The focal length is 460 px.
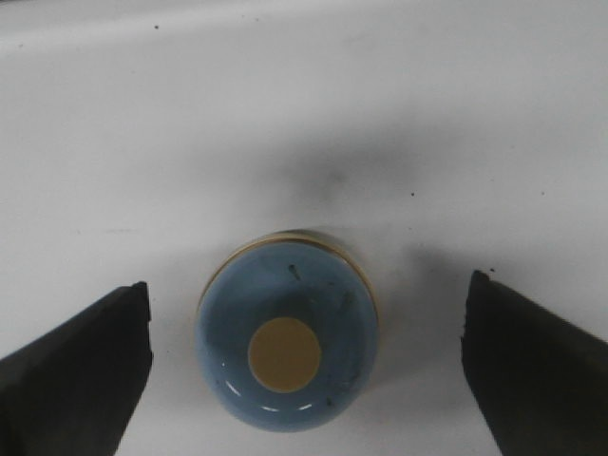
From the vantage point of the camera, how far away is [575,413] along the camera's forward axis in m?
0.071

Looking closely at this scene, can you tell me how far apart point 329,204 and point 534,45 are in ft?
0.324

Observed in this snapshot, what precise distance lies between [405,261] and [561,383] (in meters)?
0.103

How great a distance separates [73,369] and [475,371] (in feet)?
0.253

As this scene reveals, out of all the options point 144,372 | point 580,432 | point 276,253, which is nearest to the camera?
point 580,432

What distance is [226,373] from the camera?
5.50 inches

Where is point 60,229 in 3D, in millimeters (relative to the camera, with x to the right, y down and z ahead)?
(-92, 8, 176)

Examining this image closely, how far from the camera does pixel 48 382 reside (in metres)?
0.070

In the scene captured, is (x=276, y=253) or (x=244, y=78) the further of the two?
(x=244, y=78)

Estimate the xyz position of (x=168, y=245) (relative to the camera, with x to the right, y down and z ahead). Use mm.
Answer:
(-51, 15, 176)

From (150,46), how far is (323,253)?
104mm

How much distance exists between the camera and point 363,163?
0.177 m

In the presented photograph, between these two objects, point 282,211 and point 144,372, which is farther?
point 282,211

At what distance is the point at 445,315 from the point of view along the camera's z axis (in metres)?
0.175

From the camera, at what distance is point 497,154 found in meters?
0.177

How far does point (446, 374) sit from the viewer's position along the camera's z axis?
0.571 feet

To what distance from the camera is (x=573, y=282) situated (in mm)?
175

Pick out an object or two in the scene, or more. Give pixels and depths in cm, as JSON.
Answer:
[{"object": "bell", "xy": [286, 344], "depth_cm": 13.3}]
